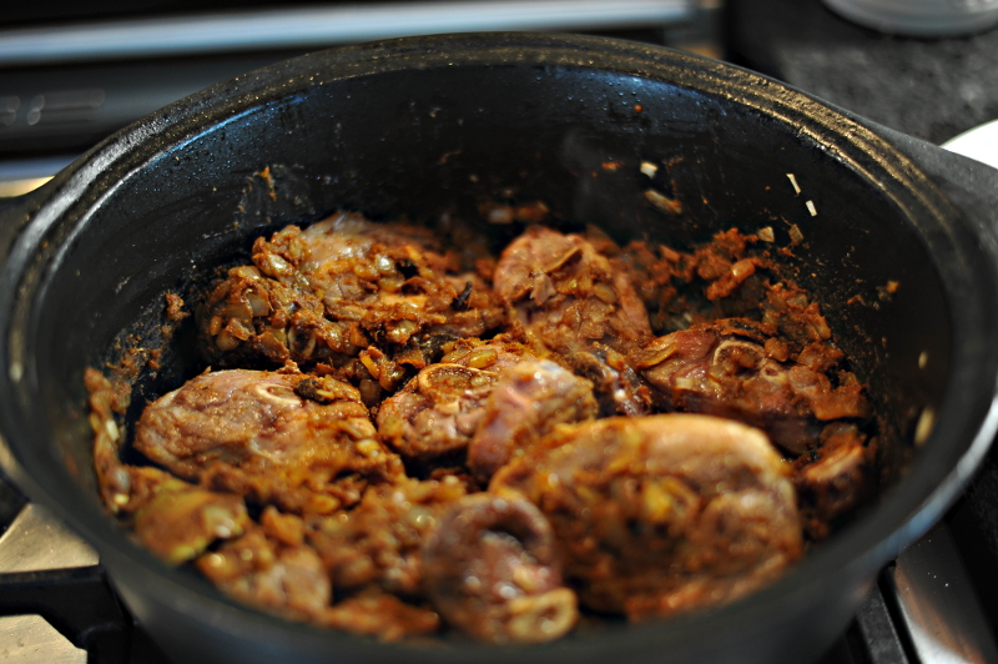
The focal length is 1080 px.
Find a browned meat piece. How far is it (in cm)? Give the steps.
Pixel: (661, 509)
Edge pixels: (492, 484), (799, 532)
Size in the image = √((799 - 492)² + (532 - 484)²) = 311 px
Actual size ≈ 8.0 cm
Depth = focal length · actual size / size in the image = 1080 · 8.0 / 311 = 27.8 cm
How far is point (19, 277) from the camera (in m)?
0.29
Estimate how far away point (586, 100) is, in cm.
37.1
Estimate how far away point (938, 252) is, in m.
0.29
